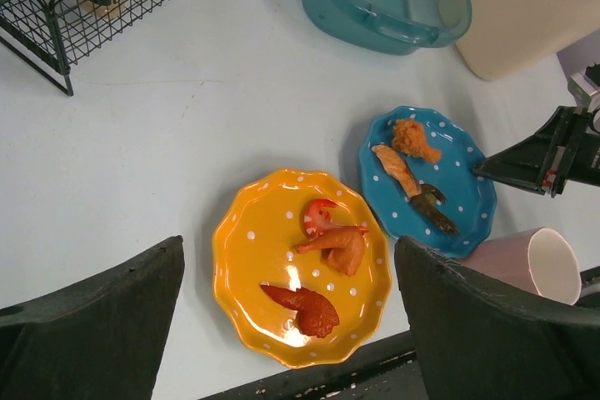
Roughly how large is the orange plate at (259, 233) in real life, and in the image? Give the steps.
True size ≈ 19.3 cm
Edges: (302, 172), (302, 367)
Apparent size = 367 - 172 = 195 px
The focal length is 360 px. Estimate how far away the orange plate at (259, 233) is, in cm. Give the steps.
Depth = focal length · true size / apparent size = 360 · 19.3 / 195 = 35.6 cm
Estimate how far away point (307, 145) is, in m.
0.420
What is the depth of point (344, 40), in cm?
48.2
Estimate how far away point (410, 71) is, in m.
0.529
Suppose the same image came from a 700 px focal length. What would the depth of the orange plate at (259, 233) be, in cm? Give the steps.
Depth = focal length · true size / apparent size = 700 · 19.3 / 195 = 69.3 cm
